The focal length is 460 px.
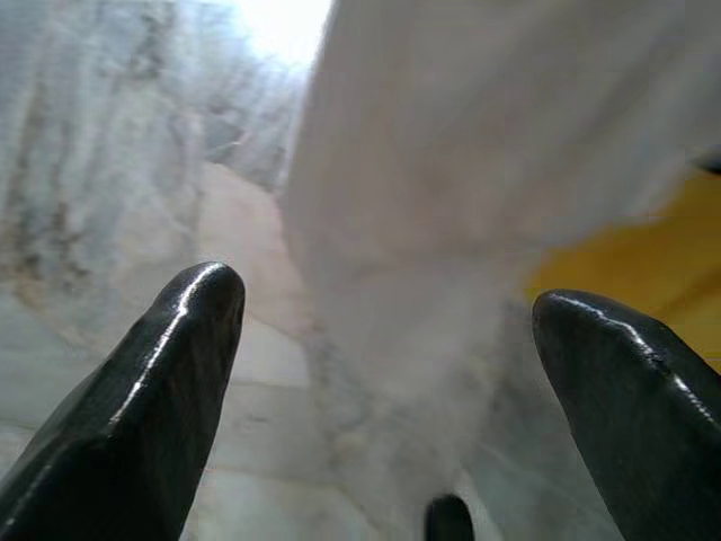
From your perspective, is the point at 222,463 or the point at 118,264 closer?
the point at 222,463

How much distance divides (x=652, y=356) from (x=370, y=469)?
676 mm

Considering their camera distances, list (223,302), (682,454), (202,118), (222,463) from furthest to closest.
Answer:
(202,118), (222,463), (223,302), (682,454)

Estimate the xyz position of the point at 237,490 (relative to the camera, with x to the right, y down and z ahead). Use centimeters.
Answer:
(-18.1, 31.0, 64.0)

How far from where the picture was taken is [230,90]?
0.97m

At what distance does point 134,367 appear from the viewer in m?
0.06

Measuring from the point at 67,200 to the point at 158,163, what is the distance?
166 millimetres

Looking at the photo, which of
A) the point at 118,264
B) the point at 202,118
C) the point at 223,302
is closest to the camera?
the point at 223,302

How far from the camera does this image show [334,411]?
2.325 feet

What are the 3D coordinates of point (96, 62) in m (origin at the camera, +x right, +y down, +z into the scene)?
(-0.563, -0.435, 0.946)

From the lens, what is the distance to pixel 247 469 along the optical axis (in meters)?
0.65

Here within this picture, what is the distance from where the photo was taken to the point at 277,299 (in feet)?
2.55

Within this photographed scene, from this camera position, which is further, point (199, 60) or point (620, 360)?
point (199, 60)

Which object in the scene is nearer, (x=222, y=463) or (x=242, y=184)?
(x=222, y=463)

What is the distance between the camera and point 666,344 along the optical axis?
6.8 centimetres

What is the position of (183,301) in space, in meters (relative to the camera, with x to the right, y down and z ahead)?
(-0.031, 0.005, 0.078)

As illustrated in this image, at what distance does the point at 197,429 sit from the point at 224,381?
1.6 centimetres

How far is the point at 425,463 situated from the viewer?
697 millimetres

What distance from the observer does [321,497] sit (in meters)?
0.65

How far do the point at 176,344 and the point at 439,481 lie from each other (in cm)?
70.8

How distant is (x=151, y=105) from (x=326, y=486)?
0.79 metres

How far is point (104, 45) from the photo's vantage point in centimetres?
96.9
